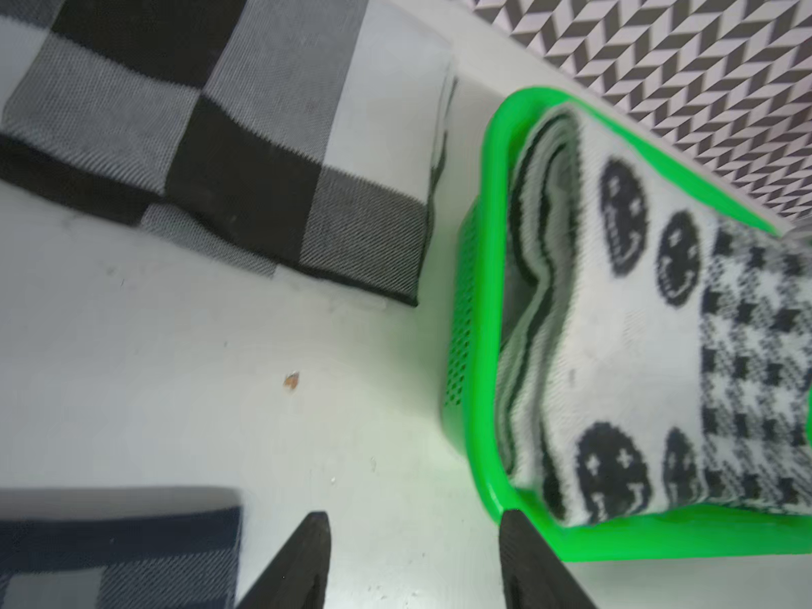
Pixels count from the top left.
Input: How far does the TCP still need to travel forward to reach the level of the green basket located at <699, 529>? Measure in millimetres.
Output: Around 83 millimetres to go.
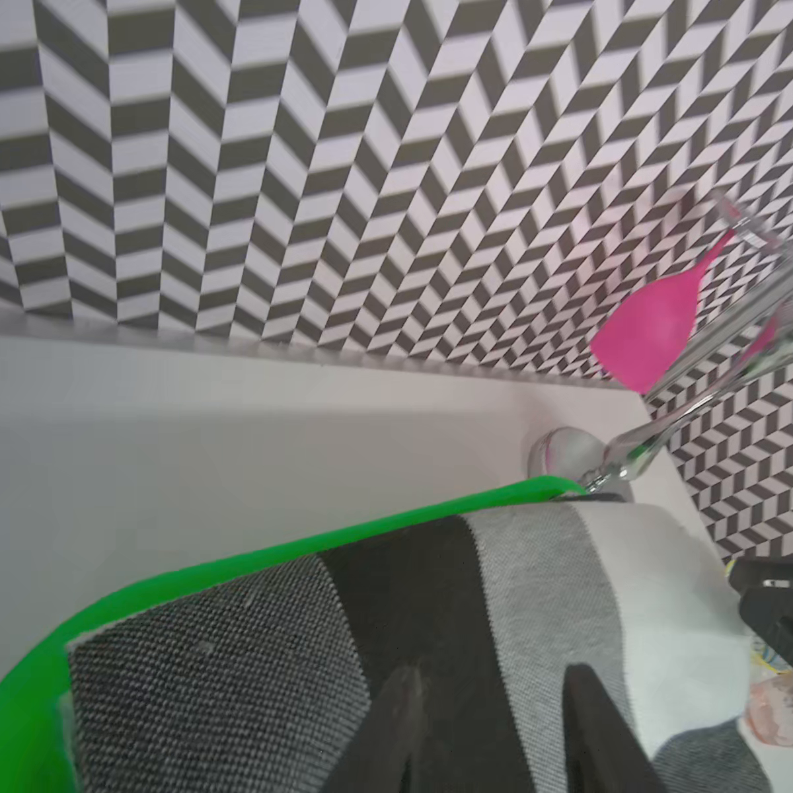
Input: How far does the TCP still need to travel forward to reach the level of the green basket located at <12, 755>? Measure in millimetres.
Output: Around 22 millimetres to go.
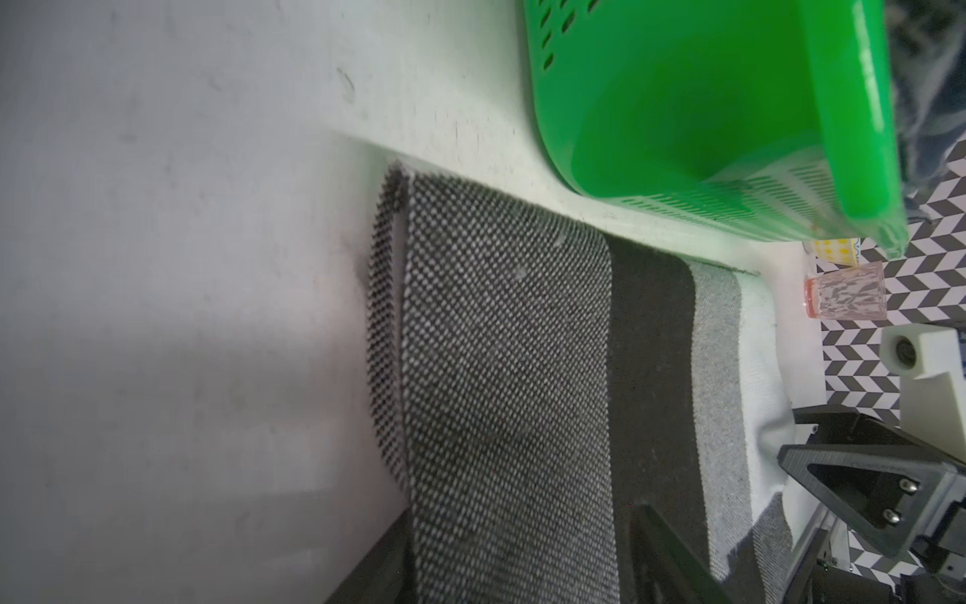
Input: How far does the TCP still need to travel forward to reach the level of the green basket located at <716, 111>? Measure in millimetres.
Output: Around 46 millimetres to go.
